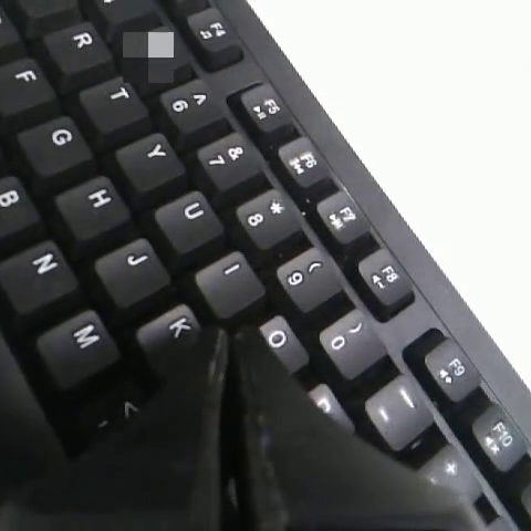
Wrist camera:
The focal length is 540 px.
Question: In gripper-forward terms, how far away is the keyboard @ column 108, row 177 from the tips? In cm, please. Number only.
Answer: 4

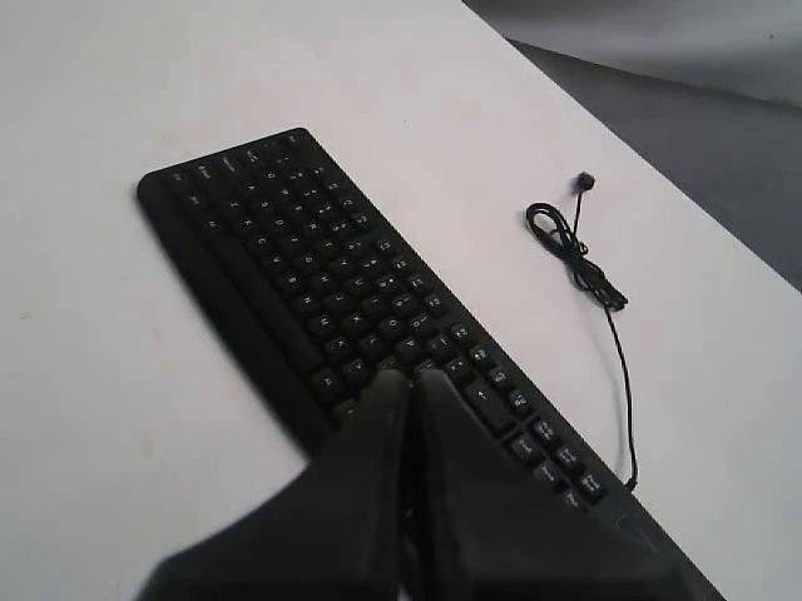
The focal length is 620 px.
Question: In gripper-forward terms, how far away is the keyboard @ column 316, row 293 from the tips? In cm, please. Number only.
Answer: 28

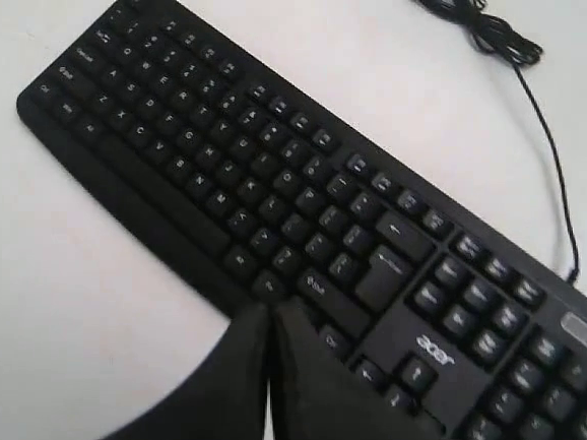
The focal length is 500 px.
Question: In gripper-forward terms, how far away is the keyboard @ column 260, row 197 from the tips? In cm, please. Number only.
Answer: 20

